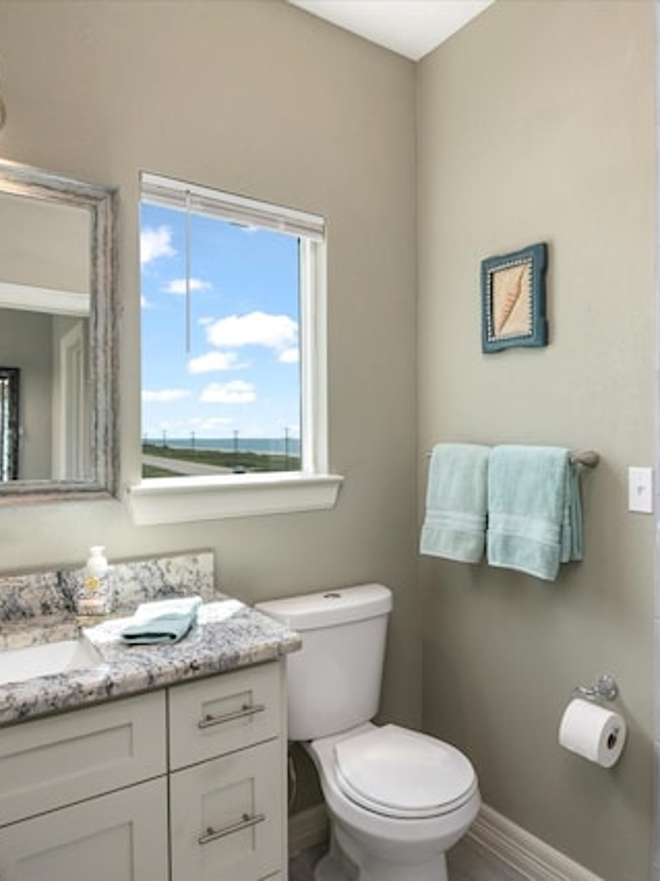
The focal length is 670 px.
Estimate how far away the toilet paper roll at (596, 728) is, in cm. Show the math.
Edges: (560, 720), (624, 745)
Real size ~ 17.6 cm
Size in pixels = sqrt((624 - 560)**2 + (745 - 720)**2) = 69 px
Depth = focal length * real size / size in pixels = 670 * 17.6 / 69 = 170.9 cm
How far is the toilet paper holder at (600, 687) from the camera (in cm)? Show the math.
Edges: (574, 689), (620, 690)
Real size ~ 12.2 cm
Size in pixels = sqrt((620 - 574)**2 + (690 - 689)**2) = 46 px
Depth = focal length * real size / size in pixels = 670 * 12.2 / 46 = 177.7 cm
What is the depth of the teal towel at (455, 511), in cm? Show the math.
Edges: (463, 443), (451, 560)
Real size ~ 36.6 cm
Size in pixels = sqrt((463 - 451)**2 + (560 - 443)**2) = 118 px
Depth = focal length * real size / size in pixels = 670 * 36.6 / 118 = 207.8 cm
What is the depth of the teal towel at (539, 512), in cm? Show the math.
Edges: (533, 445), (533, 577)
Real size ~ 36.3 cm
Size in pixels = 577 - 445 = 132 px
Depth = focal length * real size / size in pixels = 670 * 36.3 / 132 = 184.2 cm
